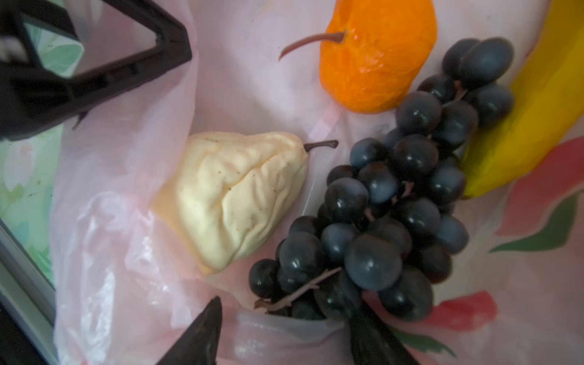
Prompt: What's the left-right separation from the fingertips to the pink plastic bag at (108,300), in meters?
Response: left by 0.071 m

